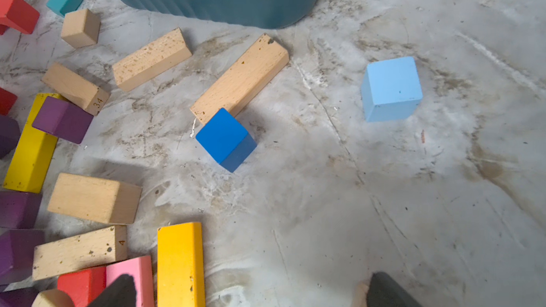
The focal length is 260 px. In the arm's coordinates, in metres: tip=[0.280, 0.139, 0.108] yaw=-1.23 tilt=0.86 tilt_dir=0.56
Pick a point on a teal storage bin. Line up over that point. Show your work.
Teal storage bin: at (208, 0)
Where the gripper would land: (287, 269)
Error right in the picture ≈ -0.052 m
Error up in the picture ≈ 0.188 m
Picture right, in the arm's axes = (cos(yaw), sin(yaw)) = (cos(-1.23), sin(-1.23)) = (0.334, -0.942)
Picture up, in the arm's axes = (-sin(yaw), cos(yaw)) = (0.942, 0.334)
Move = error right * picture right + error up * picture up = -0.052 * (0.334, -0.942) + 0.188 * (0.942, 0.334) = (0.160, 0.112) m
Goal = tip + move = (0.280, 0.139) + (0.160, 0.112) = (0.440, 0.251) m
Length of the move = sqrt(0.160^2 + 0.112^2) = 0.195 m
Lined up to begin with (within 0.02 m)? 0.195 >= 0.02, so no
